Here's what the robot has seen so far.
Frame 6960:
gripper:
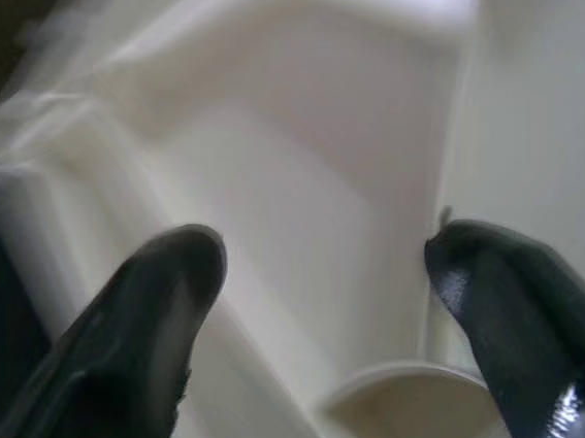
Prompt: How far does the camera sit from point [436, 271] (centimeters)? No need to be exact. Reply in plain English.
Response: Roughly 10 centimetres from the viewpoint.

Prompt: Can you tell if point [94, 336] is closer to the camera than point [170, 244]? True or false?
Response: True

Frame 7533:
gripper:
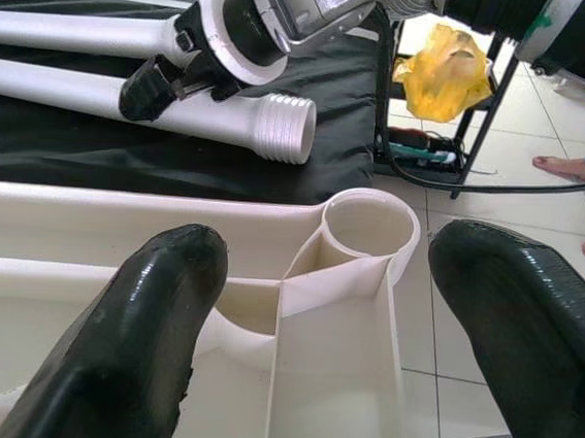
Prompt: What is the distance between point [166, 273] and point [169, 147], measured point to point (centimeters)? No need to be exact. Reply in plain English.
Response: roughly 27 centimetres

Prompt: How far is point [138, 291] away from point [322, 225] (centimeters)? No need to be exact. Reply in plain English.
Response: The distance is about 17 centimetres.

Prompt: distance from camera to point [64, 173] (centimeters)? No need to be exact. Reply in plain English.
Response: Around 29 centimetres.

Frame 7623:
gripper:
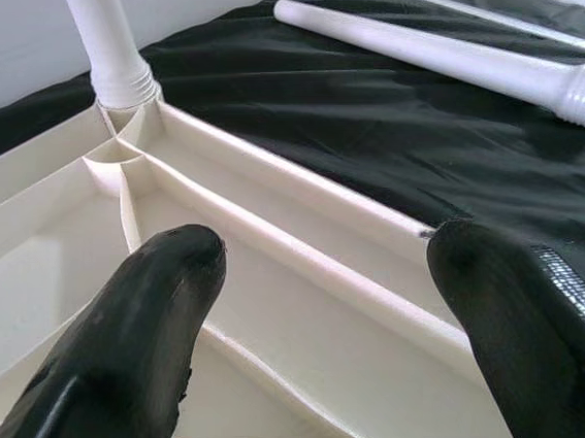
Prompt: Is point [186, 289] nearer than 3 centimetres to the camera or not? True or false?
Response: False

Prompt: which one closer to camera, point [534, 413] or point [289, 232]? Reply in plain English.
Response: That's point [534, 413].

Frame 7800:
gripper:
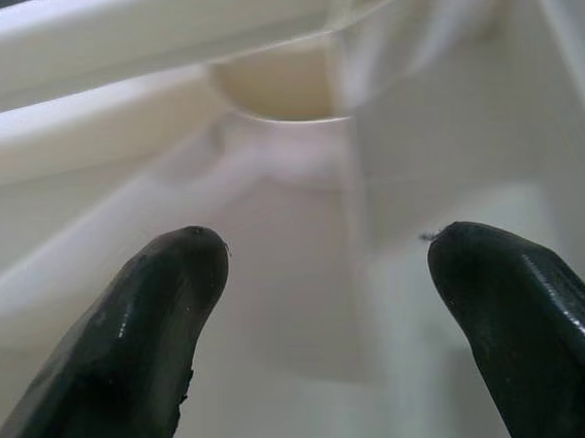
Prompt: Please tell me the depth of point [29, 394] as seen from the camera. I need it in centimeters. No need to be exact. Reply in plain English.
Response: It's 6 centimetres away.

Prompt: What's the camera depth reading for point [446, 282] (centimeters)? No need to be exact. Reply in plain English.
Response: 9 centimetres.

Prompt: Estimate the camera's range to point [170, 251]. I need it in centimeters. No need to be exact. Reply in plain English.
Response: Depth: 8 centimetres.

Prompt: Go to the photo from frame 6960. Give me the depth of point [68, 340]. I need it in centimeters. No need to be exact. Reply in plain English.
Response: It's about 6 centimetres away.

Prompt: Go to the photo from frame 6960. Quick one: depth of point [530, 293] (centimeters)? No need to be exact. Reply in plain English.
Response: About 7 centimetres.

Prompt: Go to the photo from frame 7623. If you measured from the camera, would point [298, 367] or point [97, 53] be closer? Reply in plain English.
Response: point [298, 367]

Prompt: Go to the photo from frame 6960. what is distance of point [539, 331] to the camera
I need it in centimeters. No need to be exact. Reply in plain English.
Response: About 6 centimetres.

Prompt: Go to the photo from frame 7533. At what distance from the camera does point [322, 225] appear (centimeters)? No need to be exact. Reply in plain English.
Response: I'd estimate 23 centimetres.

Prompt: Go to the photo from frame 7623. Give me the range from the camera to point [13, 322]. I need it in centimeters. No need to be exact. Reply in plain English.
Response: 22 centimetres or so.

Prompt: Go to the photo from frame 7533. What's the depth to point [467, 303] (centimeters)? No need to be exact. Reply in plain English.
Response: Approximately 9 centimetres.

